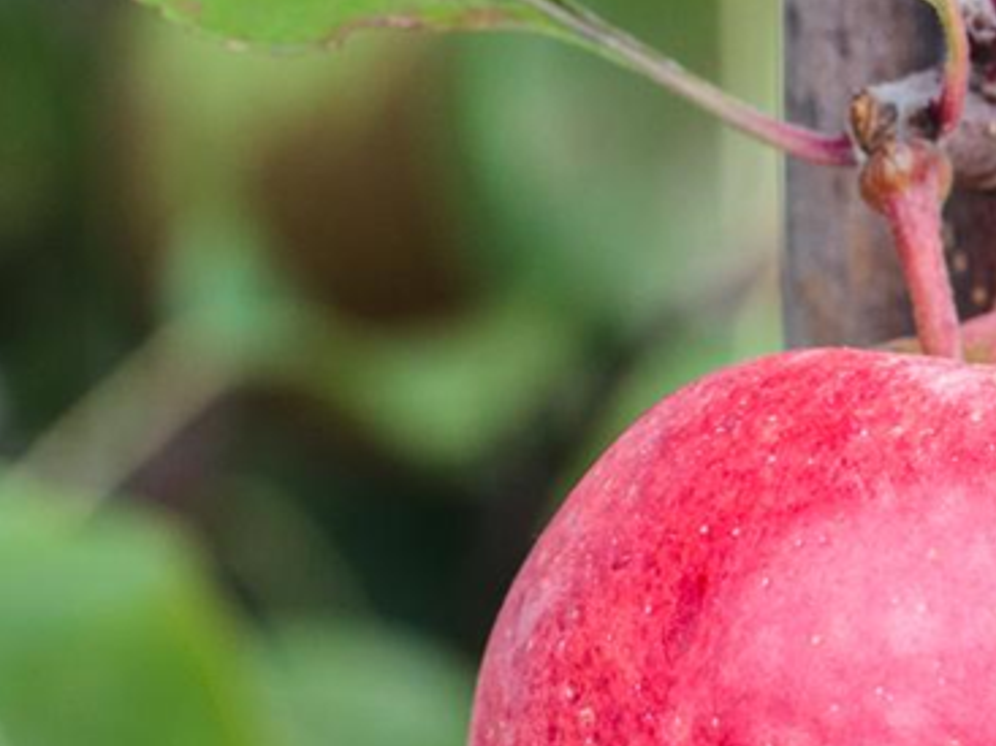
The apple stem @ (910,215) and the spot at pixel (728,543) are 32 mm apart.
The estimated depth of the apple stem @ (910,215) from the camera is 307 mm.
Measured from the camera, the spot at pixel (595,674) is 295 mm away.
